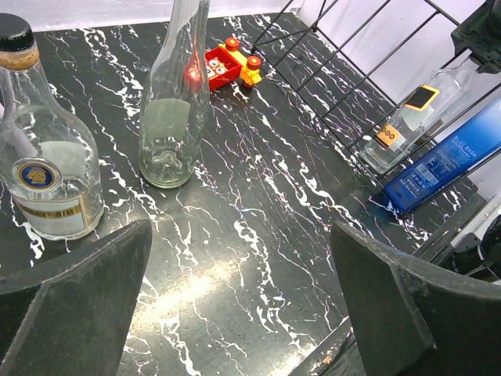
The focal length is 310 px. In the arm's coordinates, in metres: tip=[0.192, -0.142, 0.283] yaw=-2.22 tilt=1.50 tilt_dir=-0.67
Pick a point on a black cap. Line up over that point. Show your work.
Black cap: at (16, 34)
Where the gripper would land: (174, 333)
Offset right in the picture ≈ -0.149 m
Offset up in the picture ≈ 0.125 m
Picture right, in the arm's axes = (cos(yaw), sin(yaw)) = (cos(-2.22), sin(-2.22)) = (-0.605, -0.797)
Picture up, in the arm's axes = (-sin(yaw), cos(yaw)) = (0.797, -0.605)
Move = offset right × picture right + offset up × picture up = -0.149 × (-0.605, -0.797) + 0.125 × (0.797, -0.605) = (0.190, 0.043) m
New position = tip + move = (0.192, -0.142) + (0.190, 0.043) = (0.382, -0.099) m
Length of the move = √(0.190² + 0.043²) = 0.195 m
Already lined up (within 0.02 m)? 0.195 ≥ 0.02, so no
